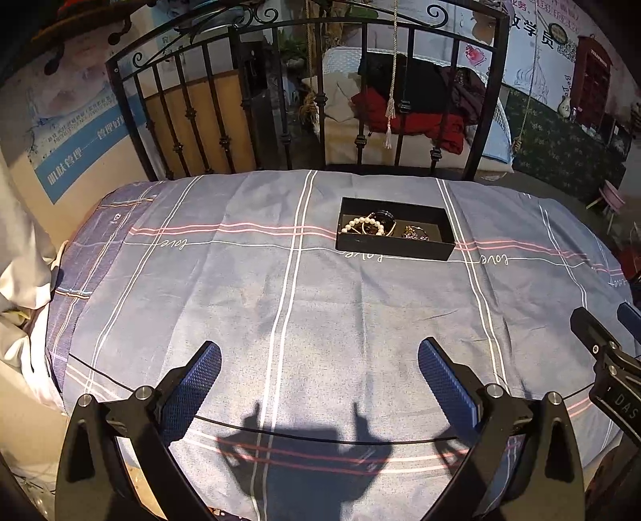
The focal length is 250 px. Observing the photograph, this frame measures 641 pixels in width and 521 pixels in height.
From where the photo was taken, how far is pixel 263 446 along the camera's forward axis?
0.218 meters

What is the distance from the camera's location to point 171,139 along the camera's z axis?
730mm

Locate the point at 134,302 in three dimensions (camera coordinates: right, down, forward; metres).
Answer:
(-0.327, 0.057, 0.341)

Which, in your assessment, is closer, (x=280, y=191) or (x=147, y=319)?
(x=147, y=319)

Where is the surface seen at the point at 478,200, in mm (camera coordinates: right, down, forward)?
(368, -162, 471)

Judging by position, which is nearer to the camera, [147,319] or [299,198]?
[147,319]

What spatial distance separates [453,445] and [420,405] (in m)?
0.071

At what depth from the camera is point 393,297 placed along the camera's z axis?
35.1 cm

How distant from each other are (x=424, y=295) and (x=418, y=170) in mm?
976

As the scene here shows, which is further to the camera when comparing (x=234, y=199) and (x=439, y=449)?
(x=234, y=199)

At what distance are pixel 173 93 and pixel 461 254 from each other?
977 millimetres

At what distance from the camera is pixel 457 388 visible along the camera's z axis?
0.229ft

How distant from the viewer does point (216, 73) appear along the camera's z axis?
1.718 ft

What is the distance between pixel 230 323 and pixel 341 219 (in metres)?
0.257

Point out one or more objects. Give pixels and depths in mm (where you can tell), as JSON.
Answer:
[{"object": "blue-grey checked cloth", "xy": [240, 303], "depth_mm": 342}, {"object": "black iron railing", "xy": [286, 140], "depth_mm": 671}, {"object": "white pearl bracelet", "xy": [357, 221]}, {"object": "black open box", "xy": [392, 248], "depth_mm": 391}, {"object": "dark bangle", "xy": [381, 218]}]

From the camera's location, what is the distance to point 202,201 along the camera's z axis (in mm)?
502

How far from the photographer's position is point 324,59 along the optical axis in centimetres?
108.7

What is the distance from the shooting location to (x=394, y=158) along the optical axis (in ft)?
3.507
